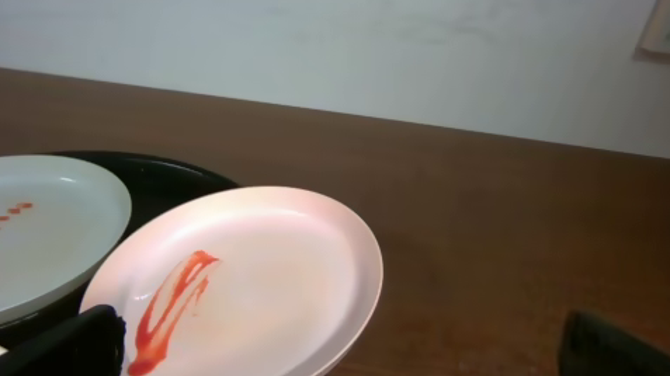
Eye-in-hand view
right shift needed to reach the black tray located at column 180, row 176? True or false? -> False.
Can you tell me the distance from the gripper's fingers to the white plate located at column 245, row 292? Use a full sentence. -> The white plate located at column 245, row 292 sits 22.1 cm from the gripper's fingertips.
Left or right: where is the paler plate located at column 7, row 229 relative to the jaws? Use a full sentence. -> Relative to my fingers, the paler plate located at column 7, row 229 is on my left.
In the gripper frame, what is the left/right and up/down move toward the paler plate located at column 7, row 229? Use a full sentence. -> The in-plane displacement from the gripper axis to the paler plate located at column 7, row 229 amounts to 25.3 cm to the left and 11.7 cm down.
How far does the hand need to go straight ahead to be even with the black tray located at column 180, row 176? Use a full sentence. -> Moving straight along its axis, the tool tip reaches the level of the black tray located at column 180, row 176 after 29.5 cm.
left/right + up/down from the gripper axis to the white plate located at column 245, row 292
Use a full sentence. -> In the gripper's frame, pointing the fingers straight at the white plate located at column 245, row 292 calls for a shift of 6.3 cm to the left and 13.1 cm down.
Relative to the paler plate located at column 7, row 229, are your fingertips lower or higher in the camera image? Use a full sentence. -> The fingertips are lower in the camera image.
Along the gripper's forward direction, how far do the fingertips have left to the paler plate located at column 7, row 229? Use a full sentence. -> The fingertips would draw level with the paler plate located at column 7, row 229 after a forward move of 21.8 cm.
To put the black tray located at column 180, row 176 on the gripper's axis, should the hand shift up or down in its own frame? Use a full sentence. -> To aim directly at the black tray located at column 180, row 176, the end effector must shift, in its own frame, down.
